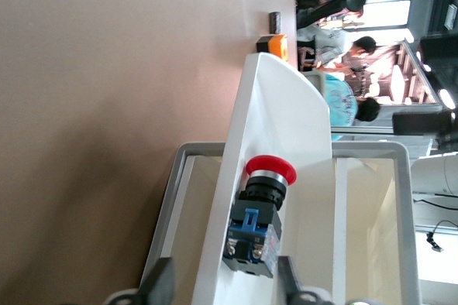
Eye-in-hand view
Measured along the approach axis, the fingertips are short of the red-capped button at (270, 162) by 0.056 metres.
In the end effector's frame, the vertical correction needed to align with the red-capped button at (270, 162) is 0.054 metres up.
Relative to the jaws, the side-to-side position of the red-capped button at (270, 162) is 0.029 metres to the right.
